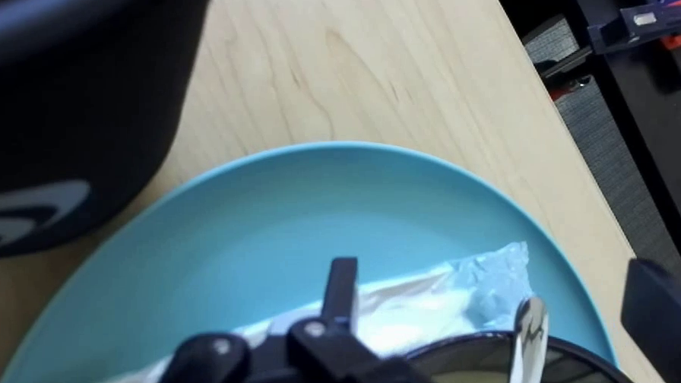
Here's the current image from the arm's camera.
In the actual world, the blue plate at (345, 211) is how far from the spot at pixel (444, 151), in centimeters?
I get 6.2 cm.
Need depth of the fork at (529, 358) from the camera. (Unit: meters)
About 0.185 m.
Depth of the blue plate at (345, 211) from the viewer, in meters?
I'd say 0.243 m.
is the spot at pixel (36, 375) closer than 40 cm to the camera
Yep.
